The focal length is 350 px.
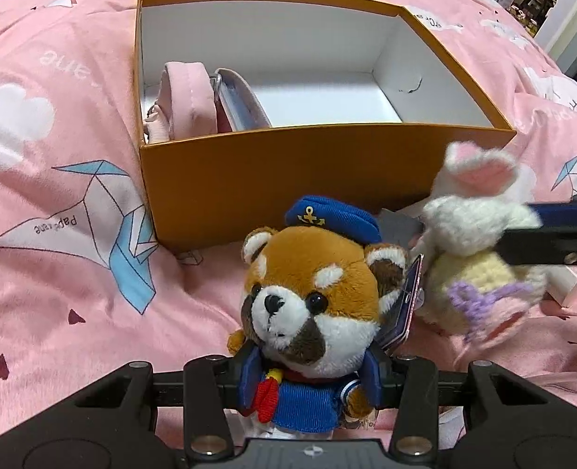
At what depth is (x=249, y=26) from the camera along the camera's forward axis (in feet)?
1.053

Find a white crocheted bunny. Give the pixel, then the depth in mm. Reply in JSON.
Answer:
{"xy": [475, 238], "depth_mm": 144}

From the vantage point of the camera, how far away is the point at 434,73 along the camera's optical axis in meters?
0.331

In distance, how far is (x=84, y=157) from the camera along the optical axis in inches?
7.78

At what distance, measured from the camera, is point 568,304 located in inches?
9.10

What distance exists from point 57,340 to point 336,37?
400 millimetres

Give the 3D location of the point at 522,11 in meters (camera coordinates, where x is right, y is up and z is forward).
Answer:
(2.701, 2.764, 2.818)

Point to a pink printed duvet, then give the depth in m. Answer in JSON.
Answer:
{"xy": [30, 182], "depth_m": 0.163}

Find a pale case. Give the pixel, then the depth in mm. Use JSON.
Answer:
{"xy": [241, 102], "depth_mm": 217}

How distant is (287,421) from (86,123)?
0.738ft

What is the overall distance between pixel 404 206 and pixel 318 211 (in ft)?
0.633

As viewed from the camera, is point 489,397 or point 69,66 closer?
point 489,397

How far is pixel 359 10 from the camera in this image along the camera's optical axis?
1.094ft

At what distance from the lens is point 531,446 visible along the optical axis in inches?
1.77

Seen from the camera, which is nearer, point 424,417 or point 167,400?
point 424,417

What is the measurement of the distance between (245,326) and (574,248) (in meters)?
0.142

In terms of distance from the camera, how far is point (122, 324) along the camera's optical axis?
19.1 cm

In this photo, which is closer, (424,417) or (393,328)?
(424,417)

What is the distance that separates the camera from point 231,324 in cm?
23.5

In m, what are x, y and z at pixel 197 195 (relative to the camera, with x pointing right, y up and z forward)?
(-0.055, 0.023, 0.203)

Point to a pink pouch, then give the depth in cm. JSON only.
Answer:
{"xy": [185, 98], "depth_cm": 17.7}

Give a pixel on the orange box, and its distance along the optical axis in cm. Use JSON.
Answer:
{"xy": [292, 182], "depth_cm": 22.6}

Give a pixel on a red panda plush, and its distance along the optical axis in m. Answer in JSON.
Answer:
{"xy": [311, 294], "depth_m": 0.126}
